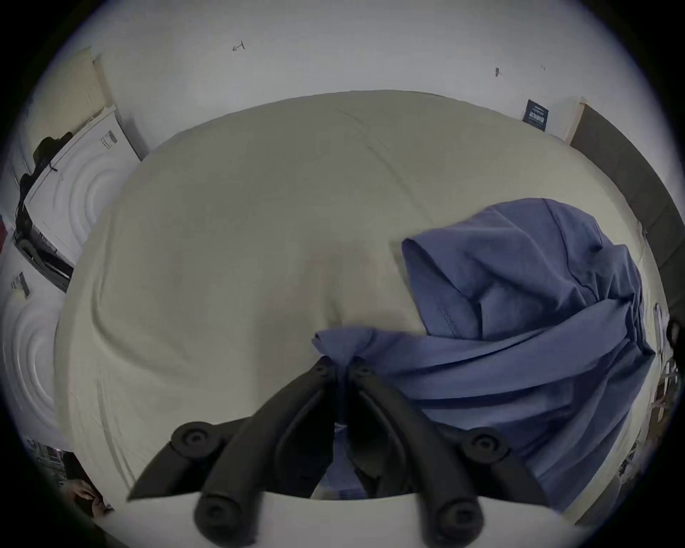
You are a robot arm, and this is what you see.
**i need the depth for the spot at pixel <315, 172>
Use inches.**
8.0 inches

**Estimate how far from the lens the spot at pixel <456, 276> is. Use inches.**
5.2 inches

**How far into the scene is the spot at pixel <304, 299>, counting from the camera? Use inches.**
5.2 inches

**Between the spot at pixel <254, 141> and the spot at pixel <303, 118>, which is further from where the shot was taken?**
the spot at pixel <303, 118>

**Work out how far the spot at pixel <404, 124> is from the camera's viewpoint. Use inches.**
11.0 inches

**Work out how far the spot at pixel <293, 411> is from the camera's viewpoint. Use inches.**
2.4 inches

**The spot at pixel <303, 118> to the spot at pixel <456, 276>, how far? Use inches.**
16.0 inches

